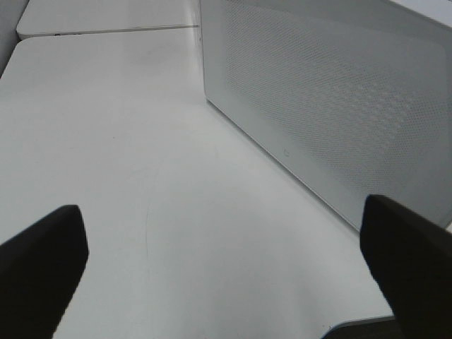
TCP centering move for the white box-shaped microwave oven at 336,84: right 0.10m; up 0.02m
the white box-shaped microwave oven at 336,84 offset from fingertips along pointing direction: 0.21m
